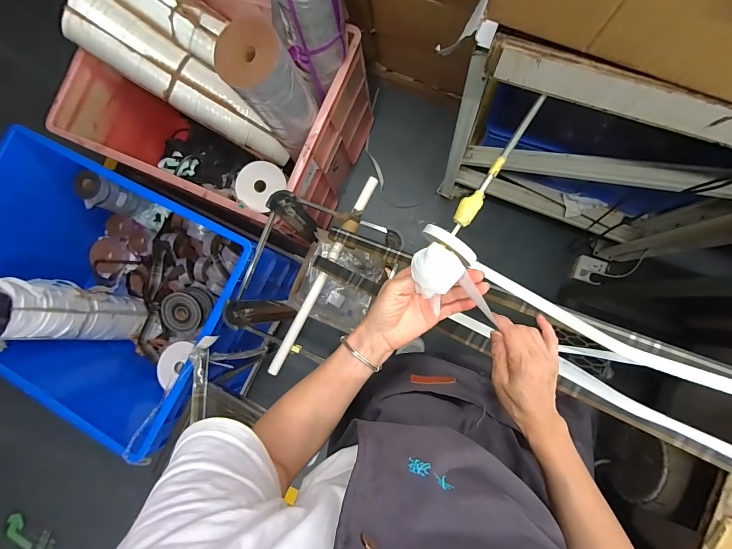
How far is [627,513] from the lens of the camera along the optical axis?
96.5cm

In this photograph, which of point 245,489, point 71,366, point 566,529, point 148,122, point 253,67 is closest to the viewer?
point 245,489

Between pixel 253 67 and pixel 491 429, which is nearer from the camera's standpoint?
pixel 491 429

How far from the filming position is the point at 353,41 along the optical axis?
90.8 cm

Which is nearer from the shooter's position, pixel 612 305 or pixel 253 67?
pixel 253 67

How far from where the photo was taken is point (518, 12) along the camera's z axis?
388mm

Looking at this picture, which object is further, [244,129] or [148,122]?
[148,122]

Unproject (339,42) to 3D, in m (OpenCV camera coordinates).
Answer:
(-0.068, -0.598, 0.843)

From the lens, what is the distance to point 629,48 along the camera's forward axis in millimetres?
379

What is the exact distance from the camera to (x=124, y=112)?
3.977 ft

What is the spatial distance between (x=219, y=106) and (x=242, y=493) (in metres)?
1.19

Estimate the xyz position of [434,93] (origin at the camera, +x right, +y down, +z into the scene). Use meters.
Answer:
(0.254, -0.674, 1.218)

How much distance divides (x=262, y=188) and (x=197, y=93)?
365 mm

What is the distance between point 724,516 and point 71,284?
148.6 centimetres

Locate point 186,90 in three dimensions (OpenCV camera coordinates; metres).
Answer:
(-0.578, -0.589, 1.049)

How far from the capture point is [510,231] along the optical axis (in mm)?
1263

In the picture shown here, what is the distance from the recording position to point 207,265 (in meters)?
1.24

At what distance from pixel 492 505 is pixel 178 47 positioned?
4.565ft

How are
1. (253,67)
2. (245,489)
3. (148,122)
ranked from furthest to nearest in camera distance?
(148,122)
(253,67)
(245,489)

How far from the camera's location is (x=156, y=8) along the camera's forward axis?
0.98m

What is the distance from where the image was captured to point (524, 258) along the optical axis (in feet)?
4.16

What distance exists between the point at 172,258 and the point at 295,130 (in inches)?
28.14

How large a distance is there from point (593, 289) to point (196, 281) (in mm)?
1450
